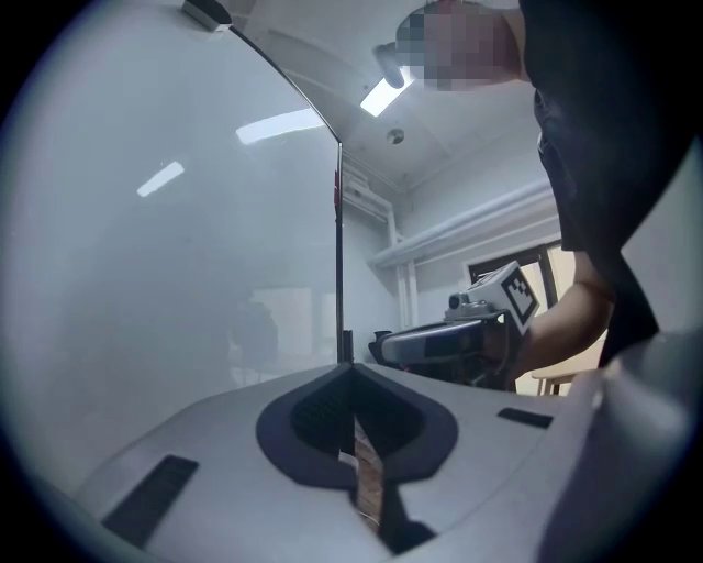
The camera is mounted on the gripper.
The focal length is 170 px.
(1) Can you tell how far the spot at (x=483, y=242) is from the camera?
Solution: 5.3 ft
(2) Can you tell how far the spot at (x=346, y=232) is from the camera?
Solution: 7.1 ft
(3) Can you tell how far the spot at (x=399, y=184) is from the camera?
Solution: 7.4 ft
